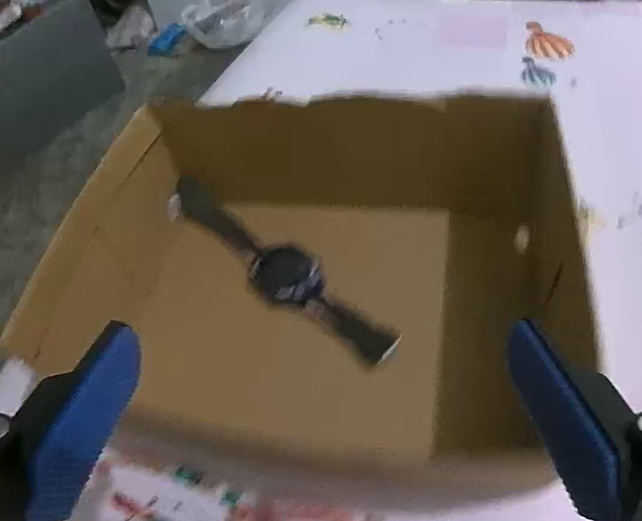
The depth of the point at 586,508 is 68 millimeters.
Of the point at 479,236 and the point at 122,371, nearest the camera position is the point at 122,371.
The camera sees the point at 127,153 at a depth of 319 millimeters.
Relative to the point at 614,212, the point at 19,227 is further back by 854 millimeters.
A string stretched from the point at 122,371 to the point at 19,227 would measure 1317 millimeters.
